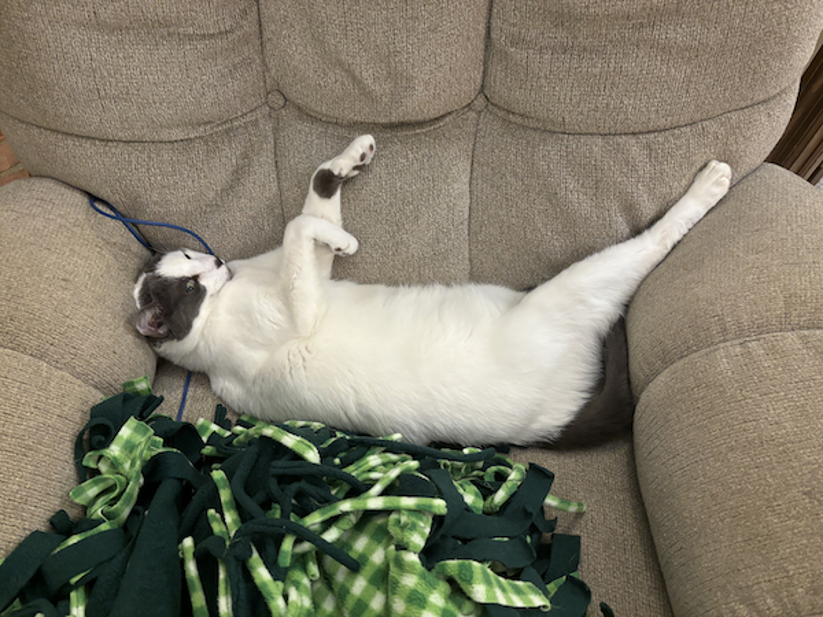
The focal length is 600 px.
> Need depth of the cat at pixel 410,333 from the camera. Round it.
about 60 cm
